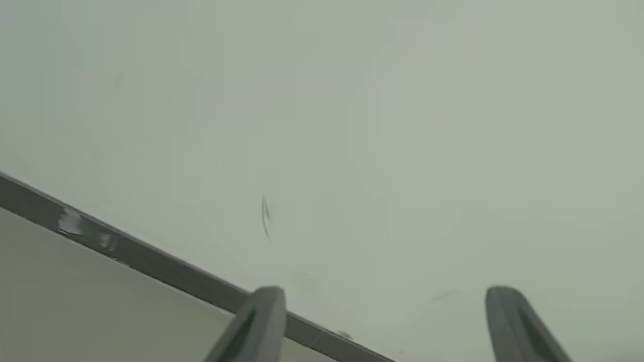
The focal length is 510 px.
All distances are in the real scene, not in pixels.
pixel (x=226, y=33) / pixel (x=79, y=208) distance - 0.299m
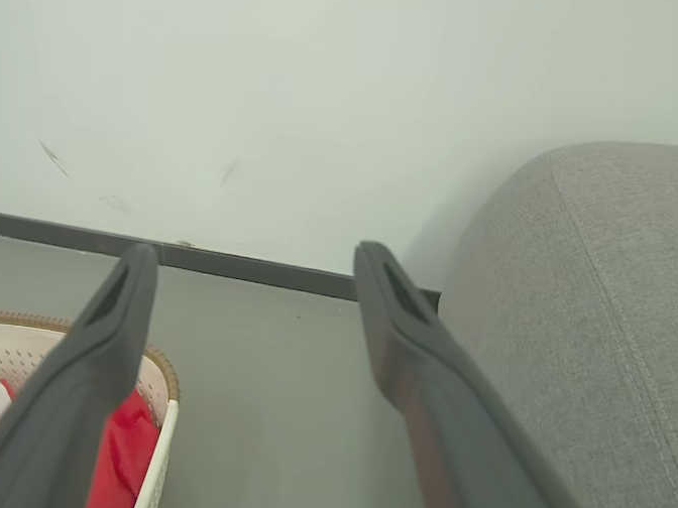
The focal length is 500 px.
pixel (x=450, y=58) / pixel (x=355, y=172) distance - 0.156m
